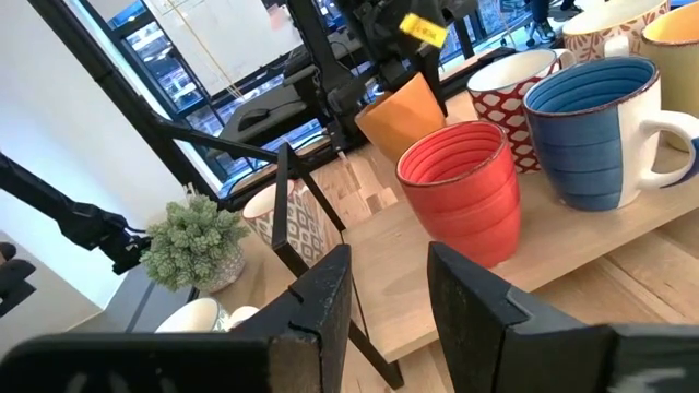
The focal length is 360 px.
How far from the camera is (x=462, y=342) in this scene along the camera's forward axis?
78mm

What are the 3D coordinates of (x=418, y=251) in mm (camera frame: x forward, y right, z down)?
(360, 64, 55)

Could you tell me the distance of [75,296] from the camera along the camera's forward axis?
8.609 feet

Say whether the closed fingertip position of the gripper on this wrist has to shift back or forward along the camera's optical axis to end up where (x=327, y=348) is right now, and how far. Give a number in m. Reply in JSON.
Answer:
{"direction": "back", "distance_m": 0.046}

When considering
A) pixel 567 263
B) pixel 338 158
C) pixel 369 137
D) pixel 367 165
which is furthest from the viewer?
pixel 338 158

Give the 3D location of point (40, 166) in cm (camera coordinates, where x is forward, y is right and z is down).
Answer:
(277.7, -248.6, -24.2)

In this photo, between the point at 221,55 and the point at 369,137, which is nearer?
the point at 369,137

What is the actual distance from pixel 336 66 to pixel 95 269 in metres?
3.056

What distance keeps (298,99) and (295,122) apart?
0.331 ft

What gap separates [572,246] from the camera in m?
0.282

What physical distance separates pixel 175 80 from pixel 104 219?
2941 mm

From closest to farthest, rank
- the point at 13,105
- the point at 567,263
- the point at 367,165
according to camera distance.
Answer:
the point at 567,263, the point at 367,165, the point at 13,105

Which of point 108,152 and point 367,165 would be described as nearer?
point 367,165

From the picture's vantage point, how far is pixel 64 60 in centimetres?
261.6

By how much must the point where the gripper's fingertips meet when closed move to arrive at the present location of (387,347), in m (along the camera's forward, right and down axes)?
(0.178, 0.015, 0.104)

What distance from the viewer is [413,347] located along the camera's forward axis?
0.932 feet

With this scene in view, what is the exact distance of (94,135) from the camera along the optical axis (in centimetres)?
286.0

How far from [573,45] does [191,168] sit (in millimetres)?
699

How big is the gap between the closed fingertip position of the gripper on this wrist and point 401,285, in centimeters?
23.8

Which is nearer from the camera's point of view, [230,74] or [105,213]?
[105,213]

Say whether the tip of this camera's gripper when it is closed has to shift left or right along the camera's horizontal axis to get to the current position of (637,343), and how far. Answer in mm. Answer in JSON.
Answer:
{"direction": "right", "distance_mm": 19}

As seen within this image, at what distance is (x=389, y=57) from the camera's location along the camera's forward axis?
364 millimetres

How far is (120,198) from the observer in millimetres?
3108

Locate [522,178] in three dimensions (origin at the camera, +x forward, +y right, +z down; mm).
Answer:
(376, 177, -20)

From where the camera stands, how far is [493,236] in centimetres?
27.2

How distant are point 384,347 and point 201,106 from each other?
3.576 metres

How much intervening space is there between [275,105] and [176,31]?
8.010ft
